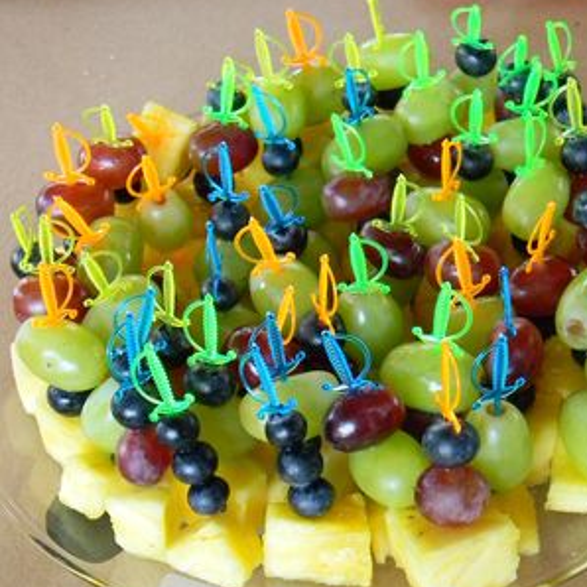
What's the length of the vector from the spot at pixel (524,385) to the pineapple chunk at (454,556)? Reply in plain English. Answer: Approximately 5.6 cm.
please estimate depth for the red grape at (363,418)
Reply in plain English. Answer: The camera is 45.1 cm from the red grape at (363,418).
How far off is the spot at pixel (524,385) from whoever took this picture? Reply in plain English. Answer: I'd estimate 48.0 cm.
